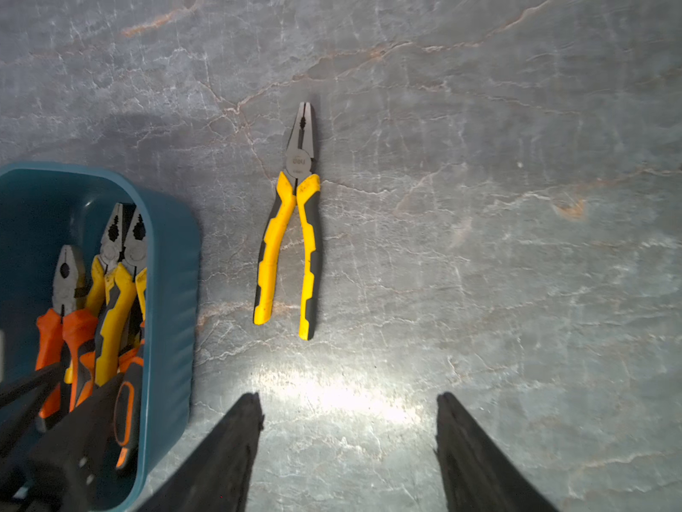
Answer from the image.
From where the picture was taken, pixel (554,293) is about 21 centimetres away.
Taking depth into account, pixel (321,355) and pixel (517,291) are 16 centimetres apart.
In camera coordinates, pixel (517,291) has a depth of 21 centimetres.
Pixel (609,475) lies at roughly 21 centimetres from the camera.
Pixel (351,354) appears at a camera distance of 24 centimetres.
